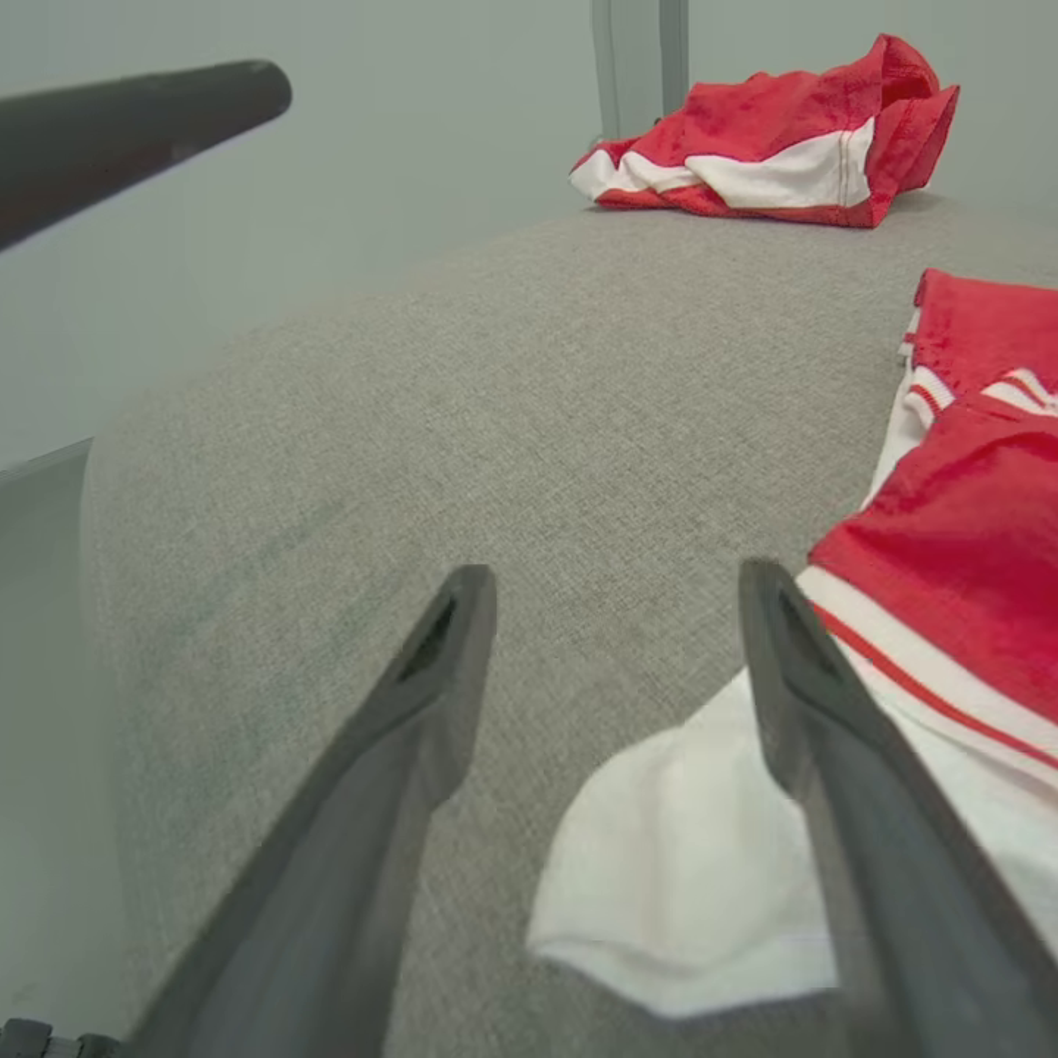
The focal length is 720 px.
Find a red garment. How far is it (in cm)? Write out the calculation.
Location: (797, 144)
Endpoints: (601, 204), (953, 111)
Apparent size = √((953 - 601)² + (204 - 111)²) = 364 px
Real size ≈ 20.2 cm
Distance from the camera = focal length × real size / apparent size = 720 × 20.2 / 364 = 40.0 cm
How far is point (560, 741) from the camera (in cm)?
17.8
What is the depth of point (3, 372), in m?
0.796
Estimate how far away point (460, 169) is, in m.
0.928
